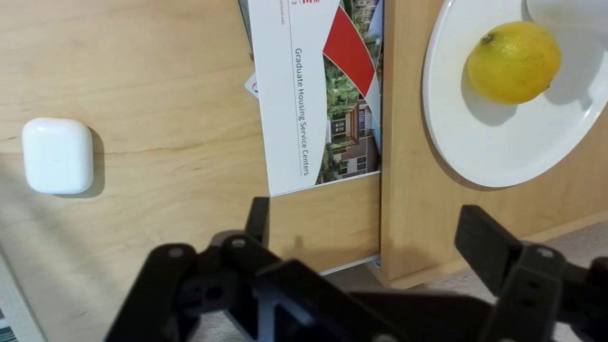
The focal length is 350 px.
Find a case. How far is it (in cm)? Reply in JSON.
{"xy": [57, 156], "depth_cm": 26.7}
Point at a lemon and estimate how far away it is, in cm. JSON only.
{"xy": [514, 62], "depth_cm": 29.1}
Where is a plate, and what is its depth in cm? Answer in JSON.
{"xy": [494, 152], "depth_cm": 38.6}
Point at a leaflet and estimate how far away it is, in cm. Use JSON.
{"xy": [289, 105], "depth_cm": 33.1}
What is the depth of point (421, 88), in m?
0.34
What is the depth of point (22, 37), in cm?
24.6
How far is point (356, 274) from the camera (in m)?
0.45
